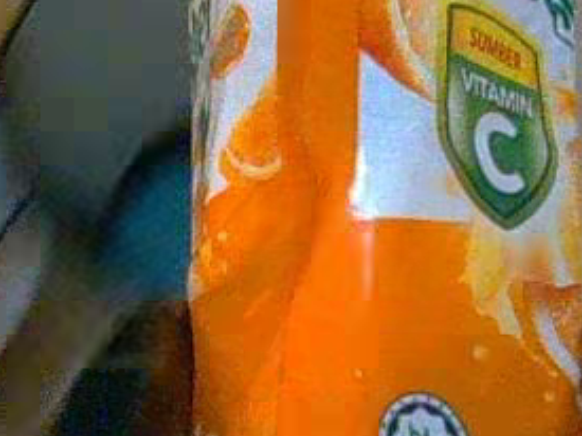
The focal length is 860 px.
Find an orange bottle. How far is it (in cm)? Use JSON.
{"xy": [386, 212], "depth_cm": 8.1}
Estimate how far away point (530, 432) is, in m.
0.078
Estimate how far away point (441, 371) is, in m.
0.077
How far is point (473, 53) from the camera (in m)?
0.087
